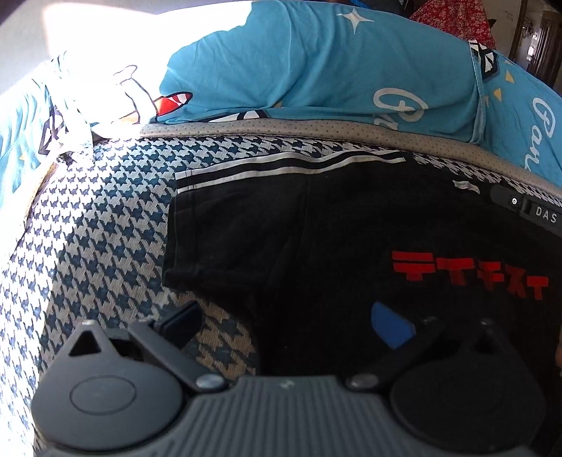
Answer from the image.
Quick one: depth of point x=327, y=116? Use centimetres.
30.4 centimeters

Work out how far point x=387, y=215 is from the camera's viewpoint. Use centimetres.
23.0 centimeters

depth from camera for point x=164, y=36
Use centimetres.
25.0 centimeters

